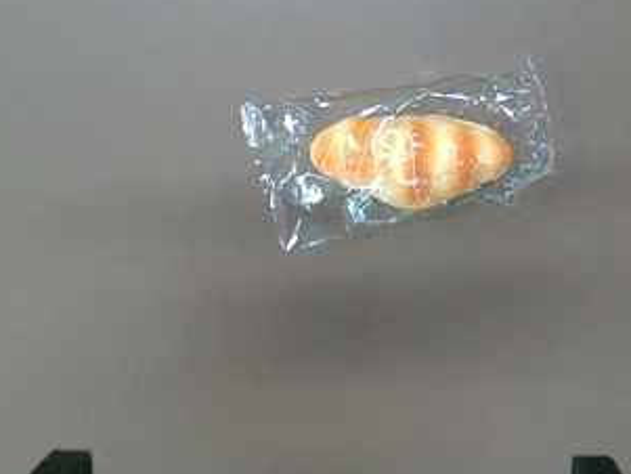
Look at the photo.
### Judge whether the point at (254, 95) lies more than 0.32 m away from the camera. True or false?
true

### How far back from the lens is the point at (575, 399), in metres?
about 0.589 m

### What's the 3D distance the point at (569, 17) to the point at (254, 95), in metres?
about 0.218 m

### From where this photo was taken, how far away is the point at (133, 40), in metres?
about 0.548 m

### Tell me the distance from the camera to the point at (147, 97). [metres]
about 0.557 m

